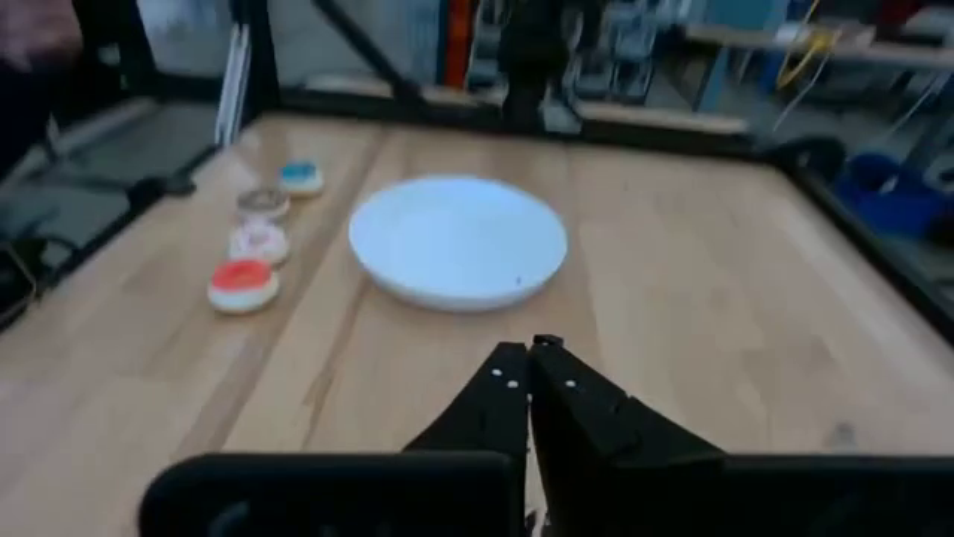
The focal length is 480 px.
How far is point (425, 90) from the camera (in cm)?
74.5
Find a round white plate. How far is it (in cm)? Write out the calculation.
Location: (458, 237)
Edge pixels: (349, 243), (567, 243)
Span in pixels = 567 - 349 = 218 px
Real span ~ 19.3 cm
Distance from the camera = focal length * real span / span in pixels = 480 * 19.3 / 218 = 42.5 cm
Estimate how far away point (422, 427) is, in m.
0.298
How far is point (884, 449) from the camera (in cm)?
31.3
